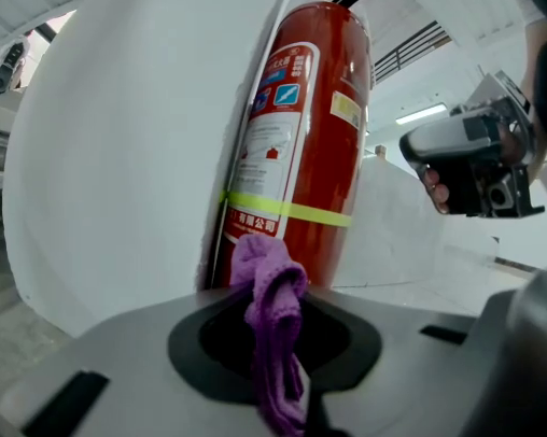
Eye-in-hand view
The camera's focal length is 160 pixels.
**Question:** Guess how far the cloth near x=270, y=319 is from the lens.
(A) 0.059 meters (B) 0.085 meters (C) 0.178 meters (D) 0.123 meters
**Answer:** B

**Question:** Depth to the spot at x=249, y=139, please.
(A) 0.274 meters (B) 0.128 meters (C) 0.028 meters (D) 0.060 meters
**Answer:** B

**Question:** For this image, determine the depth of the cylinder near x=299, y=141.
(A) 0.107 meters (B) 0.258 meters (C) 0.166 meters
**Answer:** A

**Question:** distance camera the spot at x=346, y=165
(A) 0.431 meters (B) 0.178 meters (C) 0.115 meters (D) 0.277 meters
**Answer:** C

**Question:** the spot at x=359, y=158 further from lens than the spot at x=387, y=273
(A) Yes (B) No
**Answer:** B

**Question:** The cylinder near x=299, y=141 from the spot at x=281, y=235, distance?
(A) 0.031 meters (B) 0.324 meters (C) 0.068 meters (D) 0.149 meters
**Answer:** C

